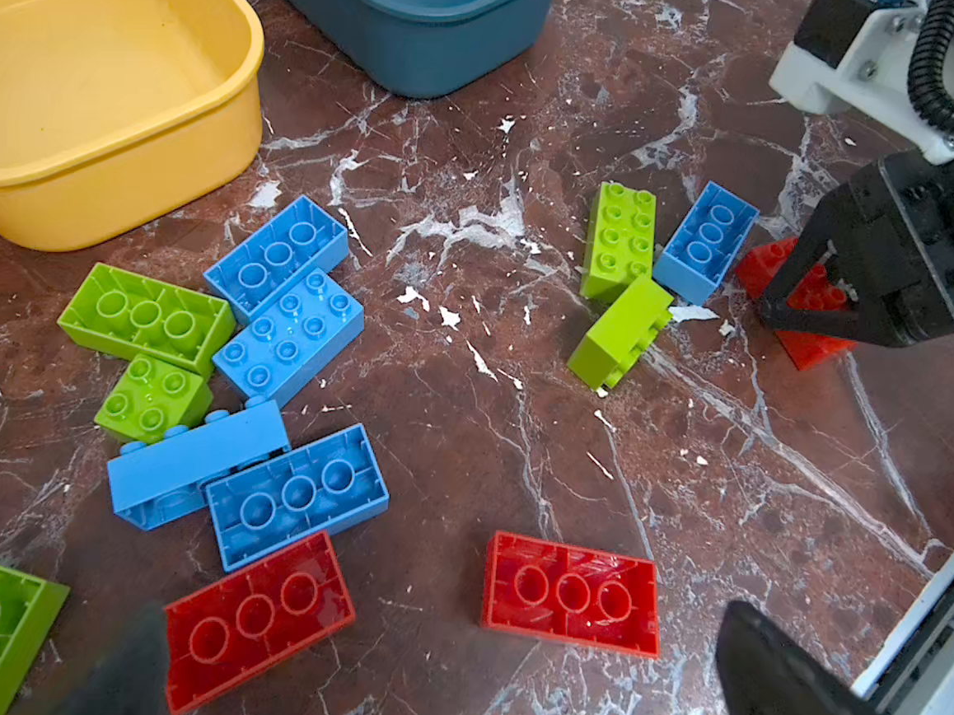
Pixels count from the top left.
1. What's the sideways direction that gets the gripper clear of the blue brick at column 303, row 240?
Right.
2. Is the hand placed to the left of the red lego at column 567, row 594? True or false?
True.
